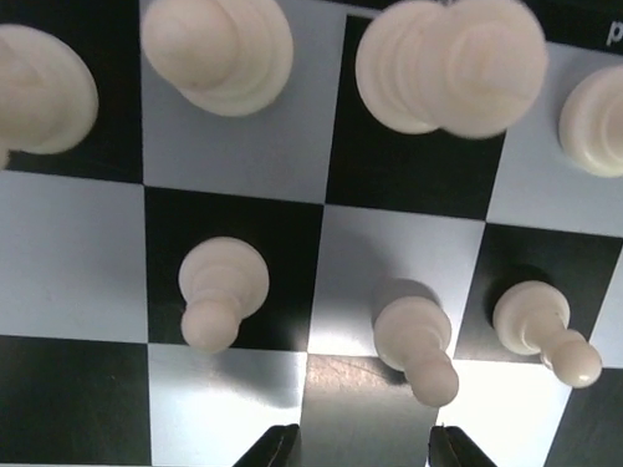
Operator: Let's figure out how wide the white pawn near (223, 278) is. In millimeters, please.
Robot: 15
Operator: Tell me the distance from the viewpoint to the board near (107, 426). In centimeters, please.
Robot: 10.2
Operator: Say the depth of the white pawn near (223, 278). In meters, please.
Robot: 0.082
